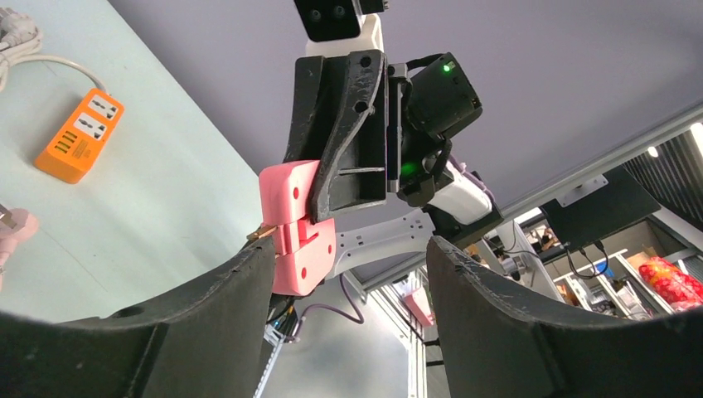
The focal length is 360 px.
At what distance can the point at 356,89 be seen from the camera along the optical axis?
0.222 metres

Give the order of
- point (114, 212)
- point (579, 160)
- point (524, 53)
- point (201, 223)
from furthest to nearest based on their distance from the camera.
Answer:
1. point (579, 160)
2. point (524, 53)
3. point (201, 223)
4. point (114, 212)

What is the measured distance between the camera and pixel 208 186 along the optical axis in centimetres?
66.1

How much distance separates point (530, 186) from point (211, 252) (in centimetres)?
67.4

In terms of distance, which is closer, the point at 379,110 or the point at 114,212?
the point at 379,110

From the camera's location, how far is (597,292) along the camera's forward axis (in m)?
3.912

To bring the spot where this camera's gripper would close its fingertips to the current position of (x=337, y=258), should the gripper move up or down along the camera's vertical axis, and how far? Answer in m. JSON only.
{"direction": "down", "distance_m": 0.072}

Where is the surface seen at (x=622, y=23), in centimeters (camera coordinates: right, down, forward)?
(48.9, -32.1, 64.4)

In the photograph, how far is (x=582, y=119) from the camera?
28.40 inches

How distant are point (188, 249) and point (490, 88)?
0.633 metres

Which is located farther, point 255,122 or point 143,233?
point 255,122

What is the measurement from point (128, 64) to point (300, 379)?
644 mm

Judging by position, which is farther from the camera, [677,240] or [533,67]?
[677,240]

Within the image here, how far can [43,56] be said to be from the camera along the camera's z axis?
50.4 centimetres

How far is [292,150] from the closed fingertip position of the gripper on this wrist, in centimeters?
8.5

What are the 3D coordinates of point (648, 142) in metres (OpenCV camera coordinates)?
(0.585, -0.113, 0.700)

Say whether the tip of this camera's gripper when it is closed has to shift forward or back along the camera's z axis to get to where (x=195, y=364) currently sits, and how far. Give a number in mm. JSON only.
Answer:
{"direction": "back", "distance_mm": 75}

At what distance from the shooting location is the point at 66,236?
1.362 feet

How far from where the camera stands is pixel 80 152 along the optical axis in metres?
0.451

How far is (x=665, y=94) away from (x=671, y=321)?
889 millimetres

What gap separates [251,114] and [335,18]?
23.90 inches

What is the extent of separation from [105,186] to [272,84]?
0.401 m

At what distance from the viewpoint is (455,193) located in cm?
47.2

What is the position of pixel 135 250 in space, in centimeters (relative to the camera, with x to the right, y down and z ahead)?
(-29.5, 6.9, 47.7)

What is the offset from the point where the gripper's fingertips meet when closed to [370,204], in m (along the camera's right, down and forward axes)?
(0.012, -0.016, 0.082)

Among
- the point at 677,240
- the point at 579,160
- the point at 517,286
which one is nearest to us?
the point at 517,286

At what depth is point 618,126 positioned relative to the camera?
719 mm
